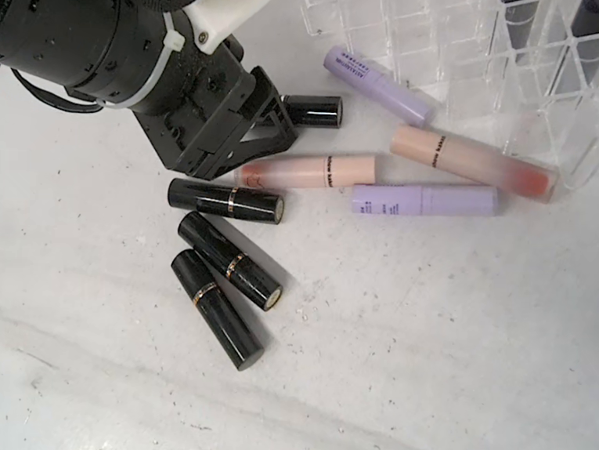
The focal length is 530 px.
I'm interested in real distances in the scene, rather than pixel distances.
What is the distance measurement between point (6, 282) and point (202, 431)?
0.191 metres

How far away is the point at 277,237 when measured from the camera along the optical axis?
1.141 feet

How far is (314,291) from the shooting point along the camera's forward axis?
13.09 inches

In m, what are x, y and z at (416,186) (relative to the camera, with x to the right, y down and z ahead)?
(0.067, -0.022, 0.325)

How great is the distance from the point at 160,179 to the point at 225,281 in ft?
0.306

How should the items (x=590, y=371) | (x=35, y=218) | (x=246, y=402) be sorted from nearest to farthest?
(x=590, y=371), (x=246, y=402), (x=35, y=218)

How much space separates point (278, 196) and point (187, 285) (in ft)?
0.262

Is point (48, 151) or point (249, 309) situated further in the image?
point (48, 151)

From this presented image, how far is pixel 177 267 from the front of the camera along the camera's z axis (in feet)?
1.103

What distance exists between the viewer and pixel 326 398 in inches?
12.32

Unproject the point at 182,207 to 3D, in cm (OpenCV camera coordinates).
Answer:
(-8.4, -1.2, 35.9)

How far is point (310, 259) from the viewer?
0.339m

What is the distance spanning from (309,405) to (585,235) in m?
0.177

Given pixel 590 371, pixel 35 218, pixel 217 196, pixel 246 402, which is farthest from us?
pixel 35 218

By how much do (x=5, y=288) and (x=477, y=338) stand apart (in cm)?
32.8

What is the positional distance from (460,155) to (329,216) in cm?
8.6

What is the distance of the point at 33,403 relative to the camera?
347 mm

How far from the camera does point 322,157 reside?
0.350 metres

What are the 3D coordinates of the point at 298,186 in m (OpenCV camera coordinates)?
(-0.003, -0.025, 0.348)

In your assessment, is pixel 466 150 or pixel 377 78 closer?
pixel 466 150

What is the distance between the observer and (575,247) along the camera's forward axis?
31.1 cm

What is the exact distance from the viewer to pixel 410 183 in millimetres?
340

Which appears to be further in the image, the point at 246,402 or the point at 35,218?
the point at 35,218
